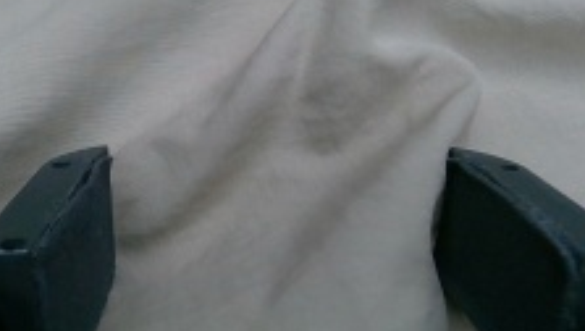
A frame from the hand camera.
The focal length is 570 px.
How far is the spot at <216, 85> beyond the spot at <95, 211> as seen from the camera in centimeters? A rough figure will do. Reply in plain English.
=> Estimated 3 cm.
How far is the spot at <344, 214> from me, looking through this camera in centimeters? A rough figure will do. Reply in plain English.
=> 10 cm, roughly.
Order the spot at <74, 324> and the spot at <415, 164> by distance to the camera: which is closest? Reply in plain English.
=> Should be the spot at <74, 324>.
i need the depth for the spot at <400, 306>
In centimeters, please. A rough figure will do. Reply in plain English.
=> Somewhere near 9 cm.
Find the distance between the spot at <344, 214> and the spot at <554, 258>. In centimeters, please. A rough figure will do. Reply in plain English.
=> Best guess: 3 cm.
